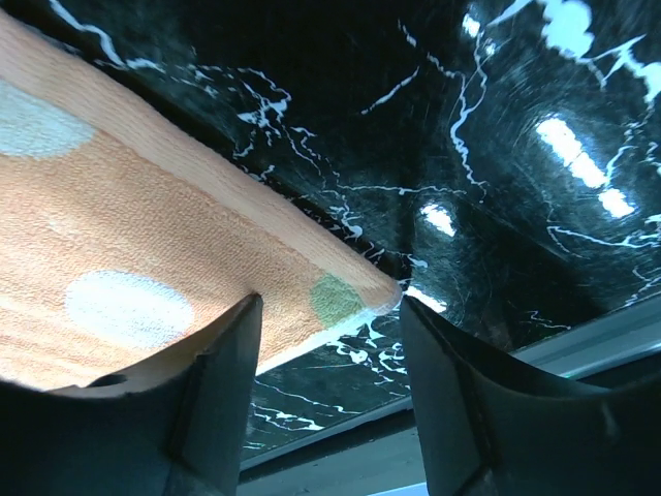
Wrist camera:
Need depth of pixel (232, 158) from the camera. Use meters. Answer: 0.105 meters
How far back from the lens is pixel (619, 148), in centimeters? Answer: 10.4 centimeters
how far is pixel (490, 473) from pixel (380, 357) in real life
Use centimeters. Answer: 12.4 centimeters
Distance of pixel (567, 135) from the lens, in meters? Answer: 0.101 meters
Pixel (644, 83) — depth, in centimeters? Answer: 9.1 centimeters
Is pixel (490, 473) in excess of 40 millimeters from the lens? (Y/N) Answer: Y
